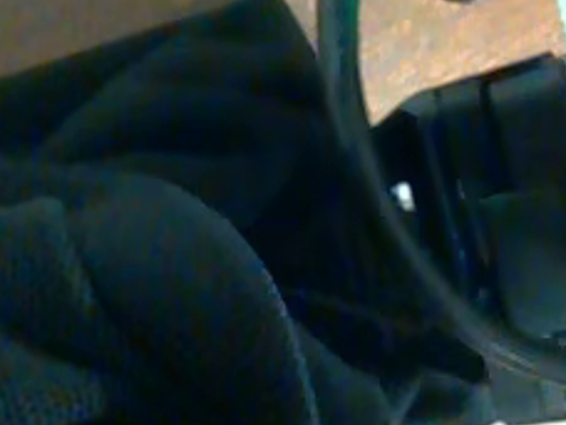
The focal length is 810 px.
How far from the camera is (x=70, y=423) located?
10.3cm

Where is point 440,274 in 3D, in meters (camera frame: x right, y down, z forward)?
(0.030, 0.012, 0.154)

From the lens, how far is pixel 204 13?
24.8 cm

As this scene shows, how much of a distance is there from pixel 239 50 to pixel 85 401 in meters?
0.15

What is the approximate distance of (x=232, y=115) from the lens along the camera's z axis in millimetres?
224

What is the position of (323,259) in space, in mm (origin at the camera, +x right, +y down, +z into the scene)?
(11, 13, 213)

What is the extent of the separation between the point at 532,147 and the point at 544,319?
33 mm

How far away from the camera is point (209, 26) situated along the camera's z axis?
0.24 meters

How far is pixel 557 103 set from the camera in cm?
15.0

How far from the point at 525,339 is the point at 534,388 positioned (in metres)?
0.02

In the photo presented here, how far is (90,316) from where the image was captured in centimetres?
10.9

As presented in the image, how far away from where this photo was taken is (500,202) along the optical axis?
155 millimetres

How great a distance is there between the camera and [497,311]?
6.11 inches

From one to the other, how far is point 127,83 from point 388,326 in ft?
0.32

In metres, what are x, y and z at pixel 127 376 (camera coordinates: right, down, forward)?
(-0.020, 0.022, 0.107)

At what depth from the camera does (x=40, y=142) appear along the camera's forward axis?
8.60 inches
